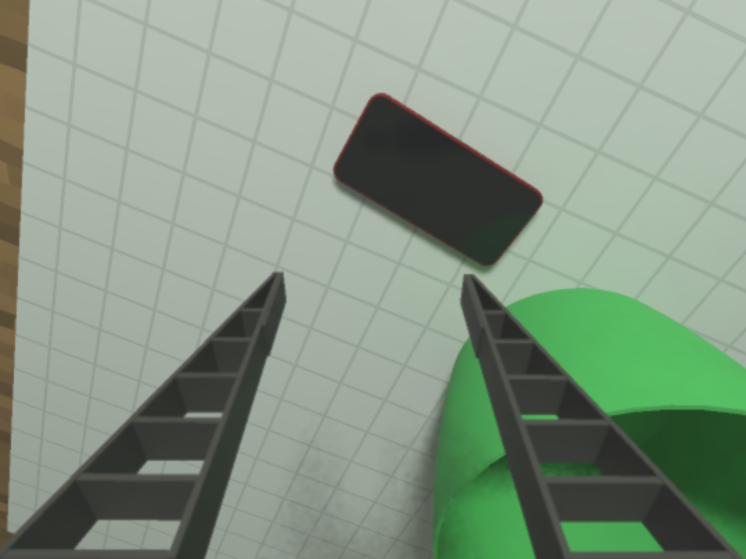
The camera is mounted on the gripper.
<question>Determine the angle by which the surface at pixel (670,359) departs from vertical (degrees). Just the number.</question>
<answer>4</answer>
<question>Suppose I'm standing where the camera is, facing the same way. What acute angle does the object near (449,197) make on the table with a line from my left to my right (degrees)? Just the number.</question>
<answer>30</answer>
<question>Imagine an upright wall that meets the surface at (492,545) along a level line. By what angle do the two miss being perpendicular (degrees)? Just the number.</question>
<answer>84</answer>
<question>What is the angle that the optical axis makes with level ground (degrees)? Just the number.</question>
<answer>62</answer>
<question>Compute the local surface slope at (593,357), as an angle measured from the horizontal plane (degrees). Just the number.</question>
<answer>86</answer>
